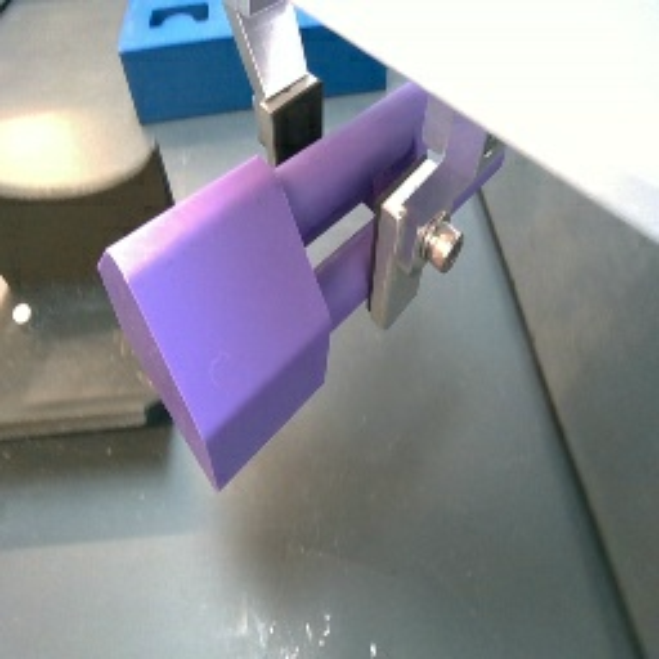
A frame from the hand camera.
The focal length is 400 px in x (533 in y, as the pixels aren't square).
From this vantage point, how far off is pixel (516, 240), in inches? about 10.2in
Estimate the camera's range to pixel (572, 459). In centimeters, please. about 20.4cm
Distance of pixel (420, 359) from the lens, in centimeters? about 23.5cm
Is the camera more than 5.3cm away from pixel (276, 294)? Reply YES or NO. YES
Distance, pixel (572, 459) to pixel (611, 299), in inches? about 2.5in
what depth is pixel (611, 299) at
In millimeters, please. about 202mm
